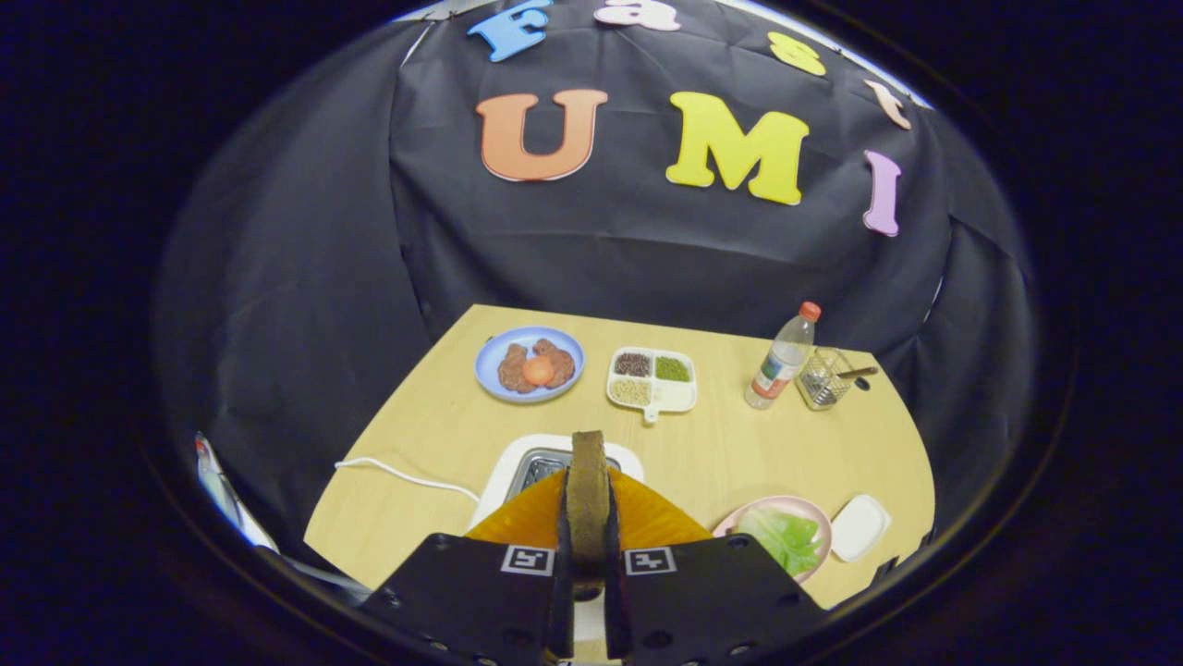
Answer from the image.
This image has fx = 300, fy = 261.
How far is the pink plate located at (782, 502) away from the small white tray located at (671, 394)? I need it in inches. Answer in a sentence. The pink plate located at (782, 502) and the small white tray located at (671, 394) sit about 11.1 inches from each other.
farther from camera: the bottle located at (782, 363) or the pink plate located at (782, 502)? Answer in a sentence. From the camera's viewpoint, the farther of the bottle located at (782, 363) and the pink plate located at (782, 502) is the bottle.
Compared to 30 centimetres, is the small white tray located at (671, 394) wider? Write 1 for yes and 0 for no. 0
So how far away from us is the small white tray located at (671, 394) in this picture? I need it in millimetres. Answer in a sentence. From the lens, the small white tray located at (671, 394) is about 488 millimetres away.
